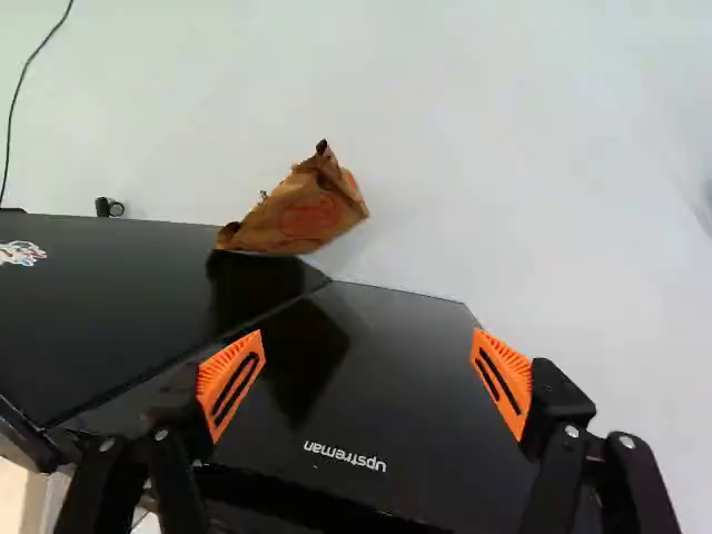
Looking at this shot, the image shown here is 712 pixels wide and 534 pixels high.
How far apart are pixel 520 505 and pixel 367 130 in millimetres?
978

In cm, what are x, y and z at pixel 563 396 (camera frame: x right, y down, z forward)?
(8.8, 5.2, 11.8)

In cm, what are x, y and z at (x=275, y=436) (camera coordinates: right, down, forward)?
(-7.9, 13.4, 22.5)

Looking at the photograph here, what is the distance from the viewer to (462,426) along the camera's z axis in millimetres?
274

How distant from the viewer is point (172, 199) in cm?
106.7

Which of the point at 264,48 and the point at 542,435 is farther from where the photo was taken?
the point at 264,48

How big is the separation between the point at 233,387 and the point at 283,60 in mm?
1141

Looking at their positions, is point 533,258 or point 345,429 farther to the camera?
point 533,258

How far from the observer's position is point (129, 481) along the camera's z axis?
10.2 cm

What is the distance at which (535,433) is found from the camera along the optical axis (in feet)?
0.373

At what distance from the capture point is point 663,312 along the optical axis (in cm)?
82.3

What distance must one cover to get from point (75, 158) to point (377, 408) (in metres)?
1.700

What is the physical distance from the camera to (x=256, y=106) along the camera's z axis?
94.8cm

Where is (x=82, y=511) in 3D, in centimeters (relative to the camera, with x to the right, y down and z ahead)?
(-8.8, 7.2, 7.6)

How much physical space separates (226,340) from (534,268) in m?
0.905

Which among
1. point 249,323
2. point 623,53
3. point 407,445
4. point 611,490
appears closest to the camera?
point 611,490

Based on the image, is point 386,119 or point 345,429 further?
point 386,119

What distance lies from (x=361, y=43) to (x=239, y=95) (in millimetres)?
465

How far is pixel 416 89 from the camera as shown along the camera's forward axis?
0.849m

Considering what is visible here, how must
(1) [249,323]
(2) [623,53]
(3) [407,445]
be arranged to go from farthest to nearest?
1. (2) [623,53]
2. (1) [249,323]
3. (3) [407,445]

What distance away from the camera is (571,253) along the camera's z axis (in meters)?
0.845

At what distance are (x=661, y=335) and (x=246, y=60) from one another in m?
1.689

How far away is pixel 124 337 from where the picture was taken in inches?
12.07
